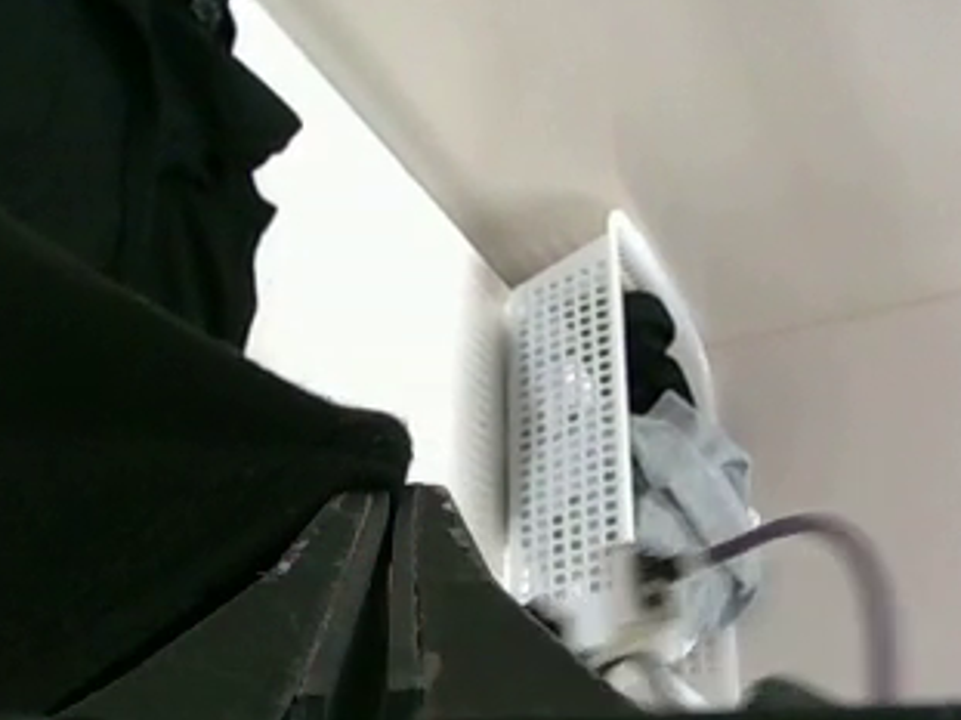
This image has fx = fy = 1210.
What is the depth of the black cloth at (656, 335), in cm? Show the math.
Physical size ≈ 8.1 cm
Endpoints: (654, 296), (661, 398)
Apparent size = √((661 - 654)² + (398 - 296)²) = 102 px
Distance from the camera = focal length · physical size / apparent size = 1210 · 8.1 / 102 = 96.1 cm
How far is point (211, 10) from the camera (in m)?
0.579
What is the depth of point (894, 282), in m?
0.982
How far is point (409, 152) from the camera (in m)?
0.843
